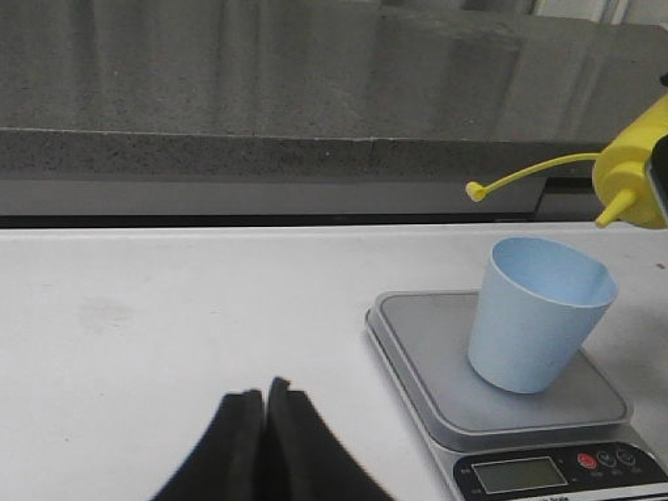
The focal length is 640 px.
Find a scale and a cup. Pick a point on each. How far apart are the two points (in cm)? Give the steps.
Scale: at (554, 458), depth ≈ 40.6 cm
Cup: at (542, 282), depth ≈ 43.8 cm
Gap in the image plane ≈ 11.0 cm
Depth gap = 43.8 - 40.6 = 3.2 cm
Distance = √(gap in the image plane² + depth gap²) = √(11.0² + 3.2²) = 11.5 cm
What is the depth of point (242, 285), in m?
0.56
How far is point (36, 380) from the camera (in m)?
0.44
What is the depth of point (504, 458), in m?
0.40
